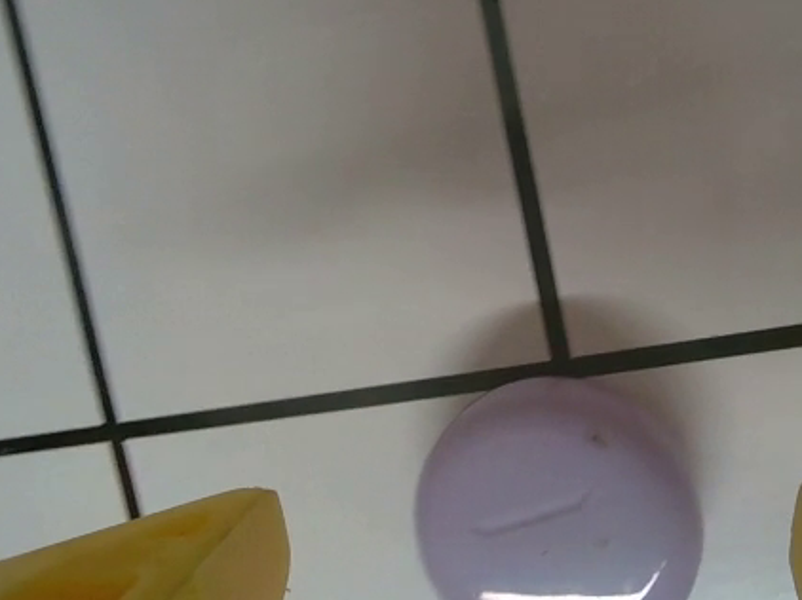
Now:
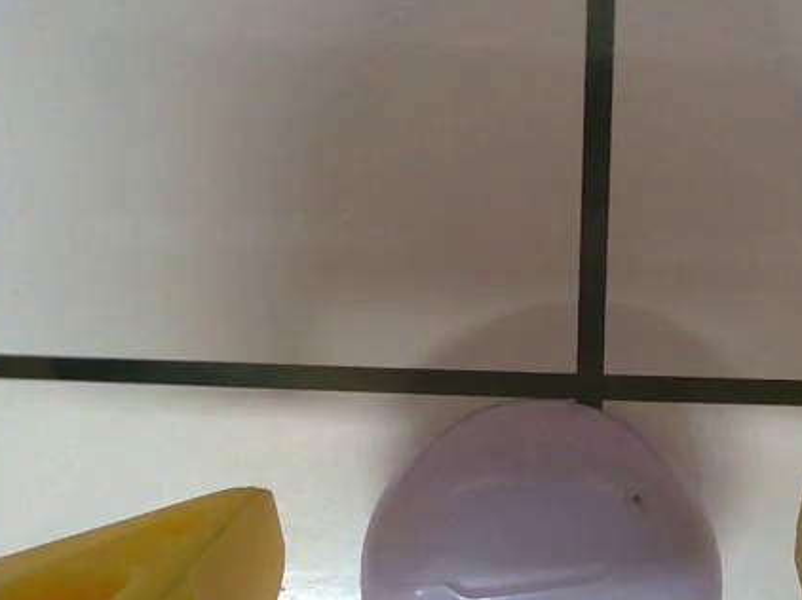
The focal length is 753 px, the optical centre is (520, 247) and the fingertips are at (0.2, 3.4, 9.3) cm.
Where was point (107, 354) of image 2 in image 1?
[217, 405]
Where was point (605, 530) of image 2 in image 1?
[574, 469]
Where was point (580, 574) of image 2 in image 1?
[559, 507]
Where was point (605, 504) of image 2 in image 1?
[568, 447]
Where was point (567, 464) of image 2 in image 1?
[534, 422]
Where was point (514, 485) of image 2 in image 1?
[496, 446]
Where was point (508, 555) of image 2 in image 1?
[502, 501]
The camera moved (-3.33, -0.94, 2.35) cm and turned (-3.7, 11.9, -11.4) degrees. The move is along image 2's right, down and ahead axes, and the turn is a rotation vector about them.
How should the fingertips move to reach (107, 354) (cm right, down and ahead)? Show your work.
Match in image 1: (217, 405)
Lens distortion: small
With the camera's turn undone = (217, 405) rotated by (3.7, -11.9, 11.4) degrees = (-4, 285)
Shift in x = -4 - 107 = -111 px
Pixels from centre = -4 - 520 = -524 px
Depth = (focal length * move right - pixels from centre * move ahead) / shift = (753 * (-3.33) - (-524) * 2.35) / (-111) = (-2507.49 - (-1231.4)) / (-111) = -1276.09 / (-111) = 11.5 cm
Right of the camera = (x - centre x) * depth / focal length = (107 - 520) * 11.5 / 753 = -6.3 cm
Down from the camera = (y - centre y) * depth / focal length = (354 - 247) * 11.5 / 753 = 1.6 cm
From the fingertips = (right, down, depth) - fingertips = (-6.3, 1.6, 11.5) - (0.2, 3.4, 9.3) = (-6.5, -1.8, 2.2) cm
Would closing now pinch that exact spot? no
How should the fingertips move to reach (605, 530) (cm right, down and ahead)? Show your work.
Match in image 1: (574, 469)
Lens distortion: small
With the camera's turn undone = (574, 469) rotated by (3.7, -11.9, 11.4) degrees = (378, 410)
Shift in x = 378 - 605 = -227 px
Pixels from centre = 378 - 520 = -142 px
Depth = (focal length * move right - pixels from centre * move ahead) / shift = (753 * (-3.33) - (-142) * 2.35) / (-227) = (-2507.49 - (-333.7)) / (-227) = -2173.79 / (-227) = 9.6 cm
Right of the camera = (x - centre x) * depth / focal length = (605 - 520) * 9.6 / 753 = 1.1 cm
Down from the camera = (y - centre y) * depth / focal length = (530 - 247) * 9.6 / 753 = 3.6 cm
From the fingertips = (right, down, depth) - fingertips = (1.1, 3.6, 9.6) - (0.2, 3.4, 9.3) = (0.9, 0.2, 0.3) cm
Would closing now pinch that exact spot? yes
